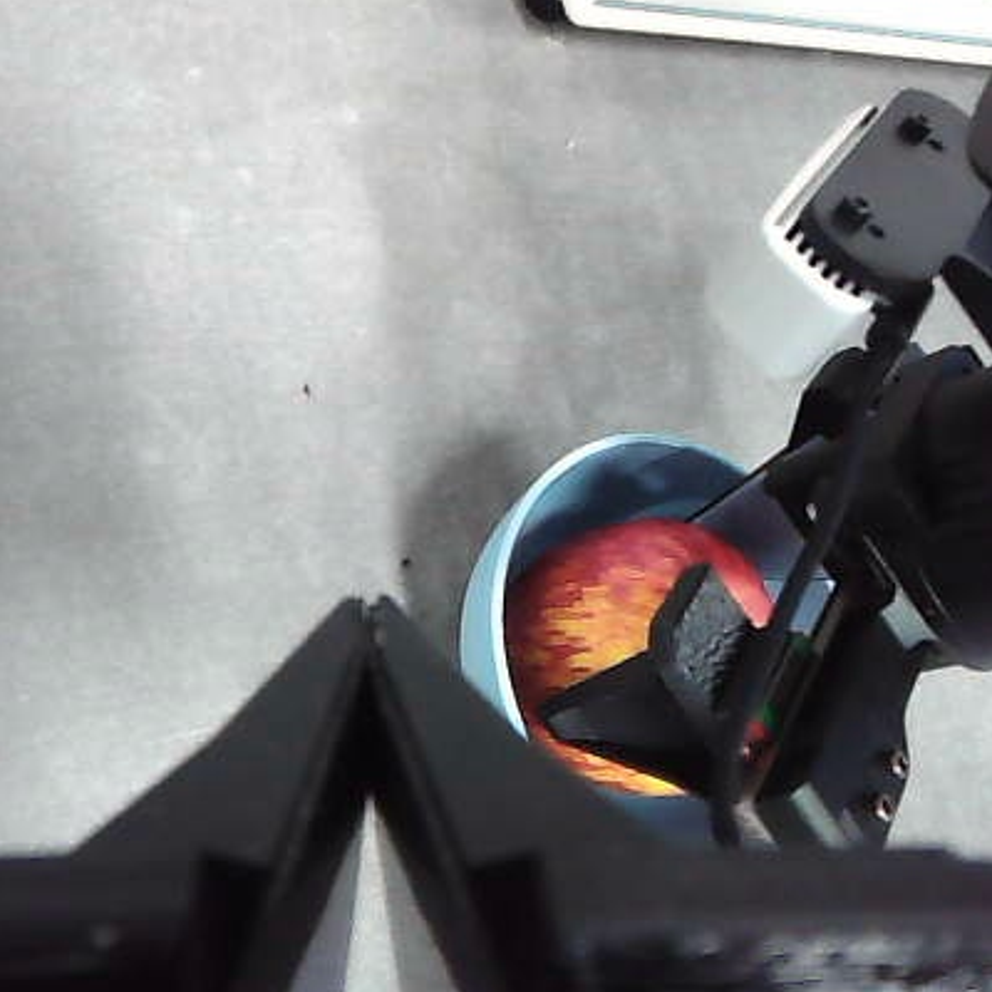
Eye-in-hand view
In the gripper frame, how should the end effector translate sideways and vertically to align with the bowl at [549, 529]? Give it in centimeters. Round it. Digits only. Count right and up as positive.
(5, -8)
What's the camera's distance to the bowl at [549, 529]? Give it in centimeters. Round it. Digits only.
32
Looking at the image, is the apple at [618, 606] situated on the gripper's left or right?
right
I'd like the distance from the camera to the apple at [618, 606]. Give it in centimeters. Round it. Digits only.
29
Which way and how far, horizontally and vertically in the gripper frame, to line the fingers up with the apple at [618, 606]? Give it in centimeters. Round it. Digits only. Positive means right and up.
(6, -8)
